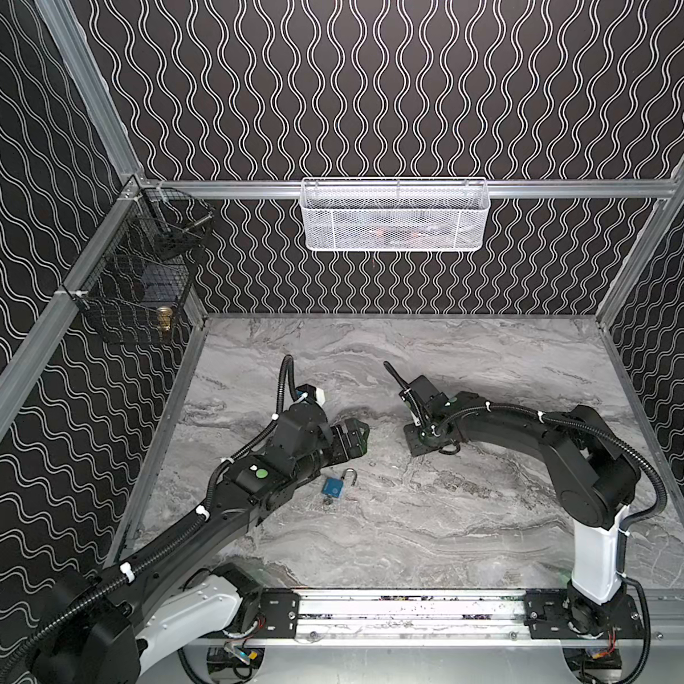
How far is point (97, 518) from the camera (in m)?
0.825
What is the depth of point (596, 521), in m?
0.519
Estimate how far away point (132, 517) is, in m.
0.917
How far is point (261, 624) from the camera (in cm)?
74.4
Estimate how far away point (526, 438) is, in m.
0.578
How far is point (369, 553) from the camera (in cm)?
82.9
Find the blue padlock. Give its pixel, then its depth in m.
(333, 487), 0.902 m
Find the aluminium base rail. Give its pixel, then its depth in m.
(290, 617), 0.751 m
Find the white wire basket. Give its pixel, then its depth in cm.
(446, 219), 95.8 cm
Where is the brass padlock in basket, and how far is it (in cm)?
(165, 313), 82.6 cm
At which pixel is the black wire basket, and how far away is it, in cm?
(135, 290), 94.5 cm
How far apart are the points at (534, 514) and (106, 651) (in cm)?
75.1
